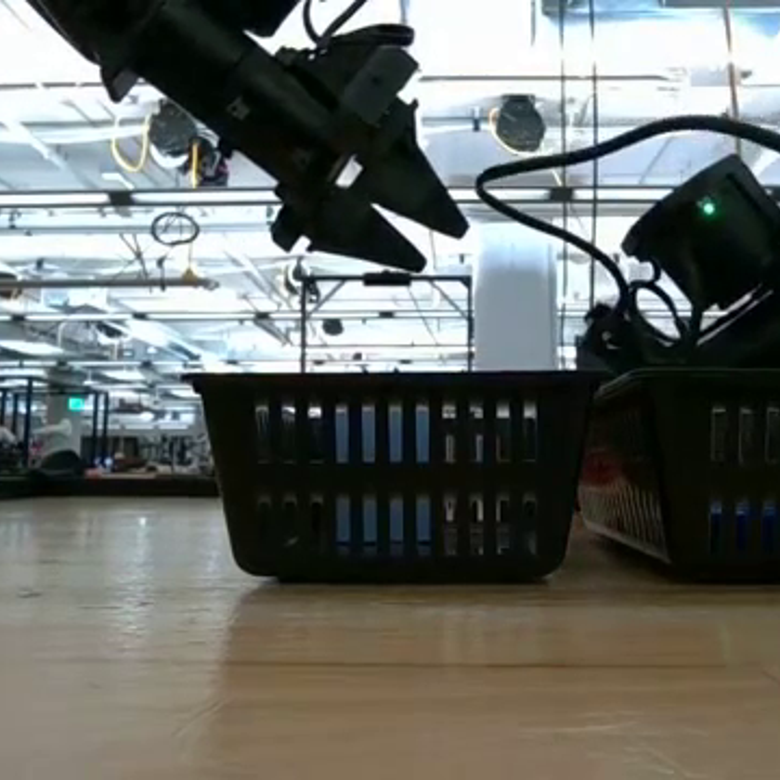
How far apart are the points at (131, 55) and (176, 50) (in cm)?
2.6
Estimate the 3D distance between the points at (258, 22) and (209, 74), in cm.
6.6
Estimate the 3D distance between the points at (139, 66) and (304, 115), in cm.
9.3
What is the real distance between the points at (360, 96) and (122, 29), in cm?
14.7
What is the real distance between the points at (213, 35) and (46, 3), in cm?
9.0
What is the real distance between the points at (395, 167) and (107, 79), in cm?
16.0
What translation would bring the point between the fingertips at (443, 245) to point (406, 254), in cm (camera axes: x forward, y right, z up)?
2.4, -2.5, -0.1
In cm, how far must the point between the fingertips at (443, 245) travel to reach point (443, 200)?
4.6
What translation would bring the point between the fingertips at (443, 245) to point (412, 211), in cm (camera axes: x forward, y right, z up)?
-5.1, -1.7, 0.9
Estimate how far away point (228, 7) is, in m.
0.412
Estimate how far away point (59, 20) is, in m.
0.395
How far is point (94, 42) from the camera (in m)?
0.382
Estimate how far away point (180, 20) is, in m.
0.379
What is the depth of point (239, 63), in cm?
38.8
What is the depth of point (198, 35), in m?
0.381
